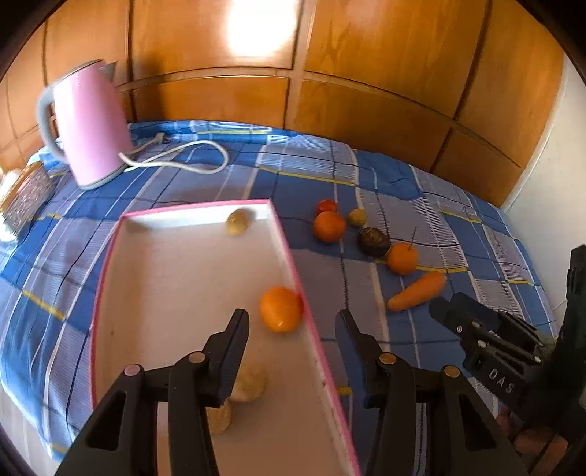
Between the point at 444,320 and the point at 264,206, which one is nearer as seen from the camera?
the point at 444,320

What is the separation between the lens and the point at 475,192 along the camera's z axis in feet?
1.644

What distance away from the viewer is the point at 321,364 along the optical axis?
15.4cm

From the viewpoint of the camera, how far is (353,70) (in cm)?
32.0

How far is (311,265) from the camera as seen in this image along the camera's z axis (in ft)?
0.813

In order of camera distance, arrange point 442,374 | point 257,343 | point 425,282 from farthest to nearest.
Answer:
point 425,282 > point 257,343 > point 442,374

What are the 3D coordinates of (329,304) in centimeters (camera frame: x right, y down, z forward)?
(3.8, 4.9, 21.8)

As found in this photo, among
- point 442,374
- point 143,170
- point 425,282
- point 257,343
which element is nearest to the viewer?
point 442,374

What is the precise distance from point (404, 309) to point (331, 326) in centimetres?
9.3

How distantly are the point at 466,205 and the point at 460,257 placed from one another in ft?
0.738

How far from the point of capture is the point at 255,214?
0.874 feet

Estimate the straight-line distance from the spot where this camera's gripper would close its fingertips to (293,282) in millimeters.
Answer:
71

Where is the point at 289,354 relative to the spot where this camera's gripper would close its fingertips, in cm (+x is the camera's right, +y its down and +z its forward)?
(-0.1, 5.0, 4.9)

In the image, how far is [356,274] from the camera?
25.1cm

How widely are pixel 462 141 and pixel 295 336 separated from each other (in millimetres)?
602

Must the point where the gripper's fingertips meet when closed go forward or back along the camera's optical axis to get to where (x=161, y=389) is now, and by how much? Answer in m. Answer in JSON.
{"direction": "back", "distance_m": 0.068}

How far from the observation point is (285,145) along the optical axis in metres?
0.415

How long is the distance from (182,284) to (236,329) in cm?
13.3

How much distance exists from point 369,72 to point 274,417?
55.1 centimetres

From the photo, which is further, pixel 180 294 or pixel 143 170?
pixel 143 170

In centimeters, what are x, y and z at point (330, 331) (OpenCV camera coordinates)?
(3.7, 7.2, 20.0)

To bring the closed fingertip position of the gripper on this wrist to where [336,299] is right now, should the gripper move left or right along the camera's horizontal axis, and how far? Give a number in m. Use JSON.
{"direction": "right", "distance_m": 0.046}

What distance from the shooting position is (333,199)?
33.5 cm

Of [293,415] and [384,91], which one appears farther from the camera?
[384,91]

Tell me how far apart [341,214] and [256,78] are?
328mm

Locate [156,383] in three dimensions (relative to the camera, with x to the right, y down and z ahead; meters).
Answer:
(-0.051, 0.048, 0.064)

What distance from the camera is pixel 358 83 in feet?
1.128
